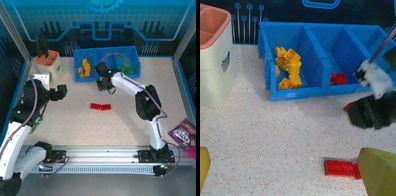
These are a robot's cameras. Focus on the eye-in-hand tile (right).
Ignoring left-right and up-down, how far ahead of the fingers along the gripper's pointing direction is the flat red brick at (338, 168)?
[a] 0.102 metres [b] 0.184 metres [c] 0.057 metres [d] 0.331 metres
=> [b] 0.184 metres
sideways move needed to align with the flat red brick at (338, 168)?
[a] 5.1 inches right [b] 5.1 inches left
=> [a] 5.1 inches right
